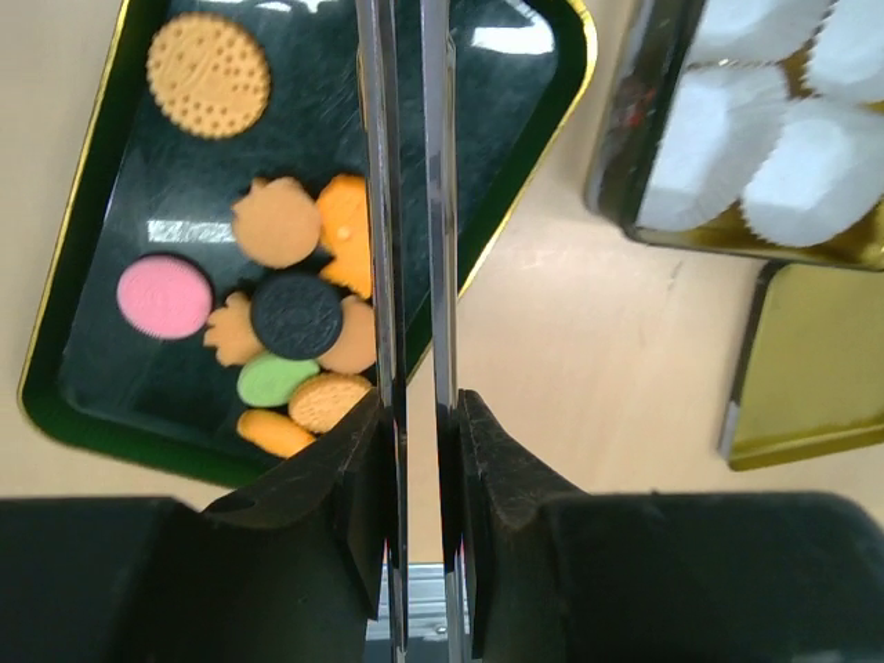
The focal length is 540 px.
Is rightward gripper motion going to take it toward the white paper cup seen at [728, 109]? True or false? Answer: True.
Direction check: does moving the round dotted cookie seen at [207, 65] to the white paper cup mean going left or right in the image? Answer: Right.
